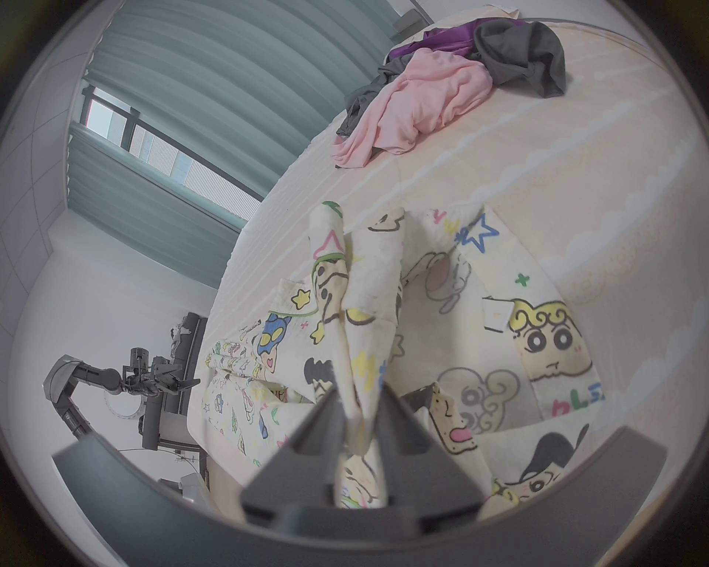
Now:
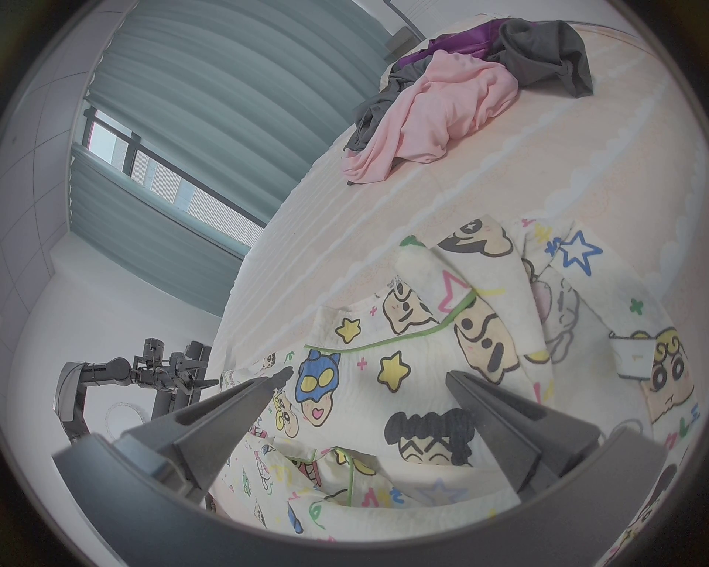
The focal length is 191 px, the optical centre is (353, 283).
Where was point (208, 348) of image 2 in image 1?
[204, 319]
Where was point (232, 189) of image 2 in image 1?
[231, 162]
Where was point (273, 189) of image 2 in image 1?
[272, 164]
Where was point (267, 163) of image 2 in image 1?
[266, 138]
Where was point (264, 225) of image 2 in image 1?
[261, 199]
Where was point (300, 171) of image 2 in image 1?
[299, 146]
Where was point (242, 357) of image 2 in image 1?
[236, 321]
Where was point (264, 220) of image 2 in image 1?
[261, 194]
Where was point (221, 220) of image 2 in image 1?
[219, 194]
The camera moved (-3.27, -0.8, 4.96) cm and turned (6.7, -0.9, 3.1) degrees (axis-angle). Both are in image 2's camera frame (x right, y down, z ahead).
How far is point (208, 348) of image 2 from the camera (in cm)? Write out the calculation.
Match in image 1: (204, 319)
Lens distortion: too large to triangulate
Depth ≈ 191.0 cm
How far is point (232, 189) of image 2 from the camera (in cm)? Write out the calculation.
Match in image 1: (231, 162)
Lens distortion: too large to triangulate
Depth ≈ 133.7 cm
